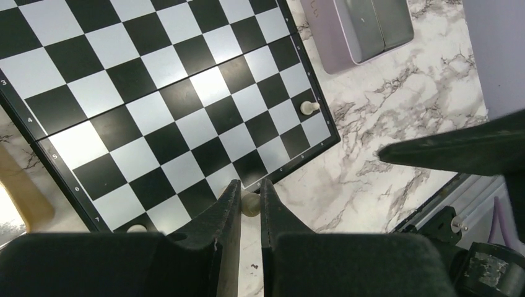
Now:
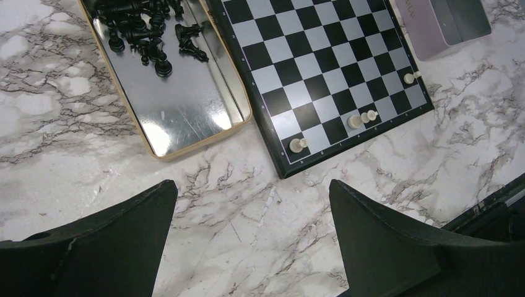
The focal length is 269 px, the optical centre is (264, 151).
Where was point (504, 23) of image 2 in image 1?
[436, 11]
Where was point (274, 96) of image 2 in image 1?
[94, 170]
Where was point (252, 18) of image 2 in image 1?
[40, 45]
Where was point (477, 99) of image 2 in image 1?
[396, 114]
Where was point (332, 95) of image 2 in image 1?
[193, 151]
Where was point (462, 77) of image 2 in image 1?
[380, 88]
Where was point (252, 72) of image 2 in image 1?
[51, 138]
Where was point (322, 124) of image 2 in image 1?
[178, 194]
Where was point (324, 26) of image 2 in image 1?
[176, 46]
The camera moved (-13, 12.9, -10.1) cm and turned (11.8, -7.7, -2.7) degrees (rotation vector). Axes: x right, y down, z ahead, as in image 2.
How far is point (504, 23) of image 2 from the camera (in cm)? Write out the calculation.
Match in image 1: (436, 11)
Lens distortion: small
With the camera's turn undone = (436, 11) rotated by (-11.8, 7.7, 2.7) degrees = (480, 74)
Shift in y = 74 − 23 = 51 px
Pixels from centre = 74 − 151 = -77 px
Depth = (focal length × move down − pixels from centre × move ahead) ÷ shift = (269 × 12.9 − (-77) × (-10.1)) ÷ 51 = (3470.1 − 777.7) ÷ 51 = 2692.4 ÷ 51 = 52.8 cm
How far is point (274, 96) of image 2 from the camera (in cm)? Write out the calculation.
Match in image 1: (94, 170)
Lens distortion: small
With the camera's turn undone = (94, 170) rotated by (-11.8, 7.7, 2.7) degrees = (135, 217)
Shift in x = 135 − 274 = -139 px
Pixels from centre = 135 − 264 = -129 px
Depth = (focal length × move right − pixels from centre × move ahead) ÷ shift = (269 × (-13) − (-129) × (-10.1)) ÷ (-139) = (-3497 − 1302.9) ÷ (-139) = -4799.9 ÷ (-139) = 34.5 cm
